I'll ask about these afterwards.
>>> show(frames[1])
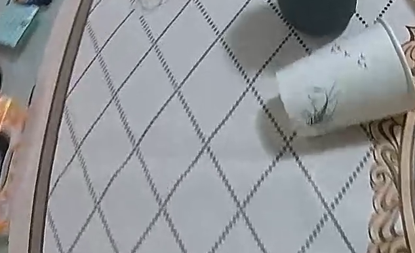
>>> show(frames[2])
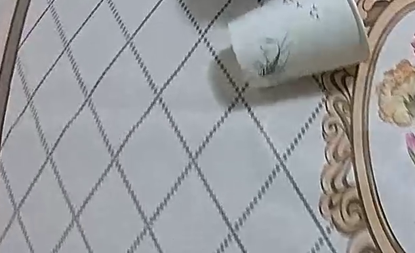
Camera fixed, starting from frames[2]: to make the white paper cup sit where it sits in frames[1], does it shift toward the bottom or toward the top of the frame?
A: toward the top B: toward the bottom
B
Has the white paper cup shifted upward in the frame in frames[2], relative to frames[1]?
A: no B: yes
B
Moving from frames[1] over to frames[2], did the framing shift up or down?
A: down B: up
A
